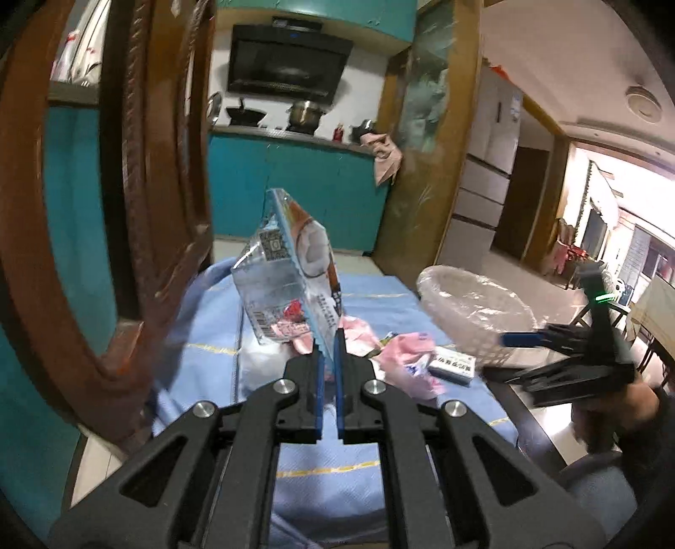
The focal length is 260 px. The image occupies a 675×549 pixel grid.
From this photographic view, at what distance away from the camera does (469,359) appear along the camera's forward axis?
30.8cm

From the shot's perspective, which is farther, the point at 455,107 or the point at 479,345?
the point at 455,107

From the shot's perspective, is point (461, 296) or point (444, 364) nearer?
point (444, 364)

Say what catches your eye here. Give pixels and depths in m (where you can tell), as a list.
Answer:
- blue cloth (211, 338): 0.304 m
- lined basket (472, 308)
- white box (453, 368): 0.295 m
- clear wrapper (287, 270)
- teal kitchen cabinets (295, 186): 1.640 m
- pink wrappers (409, 359): 0.244 m

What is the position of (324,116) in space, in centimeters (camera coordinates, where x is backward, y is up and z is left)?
(-187.7, 129.8, 2.3)

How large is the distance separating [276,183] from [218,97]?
90.9 cm

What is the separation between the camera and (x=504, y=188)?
1.74 metres

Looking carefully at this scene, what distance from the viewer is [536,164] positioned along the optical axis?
3.08 m

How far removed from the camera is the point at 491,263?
2827 millimetres

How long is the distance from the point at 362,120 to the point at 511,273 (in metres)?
2.49

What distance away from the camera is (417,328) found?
0.41 m

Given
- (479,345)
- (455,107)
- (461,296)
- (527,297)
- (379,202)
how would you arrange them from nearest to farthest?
1. (479,345)
2. (461,296)
3. (455,107)
4. (379,202)
5. (527,297)

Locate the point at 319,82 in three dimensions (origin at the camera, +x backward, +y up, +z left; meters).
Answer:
(-1.629, 1.486, 0.054)

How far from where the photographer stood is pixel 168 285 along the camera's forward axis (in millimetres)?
232

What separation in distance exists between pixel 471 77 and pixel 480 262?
1.61 meters

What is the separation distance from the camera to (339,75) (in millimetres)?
1576

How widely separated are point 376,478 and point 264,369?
0.480 feet

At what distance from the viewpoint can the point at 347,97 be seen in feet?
6.03
